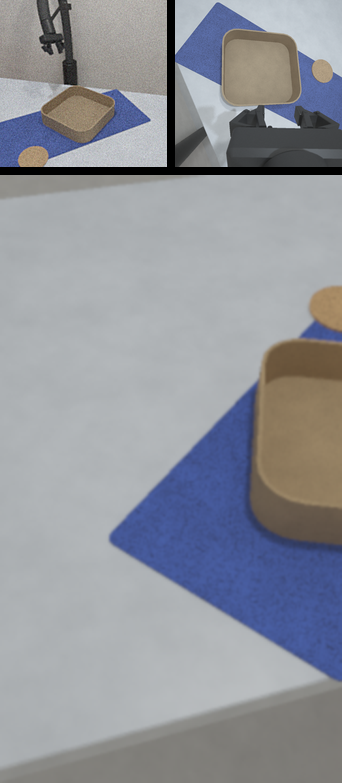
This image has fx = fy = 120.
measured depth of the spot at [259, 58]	430mm
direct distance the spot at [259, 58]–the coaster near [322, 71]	266mm
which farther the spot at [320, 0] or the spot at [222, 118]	The spot at [320, 0]
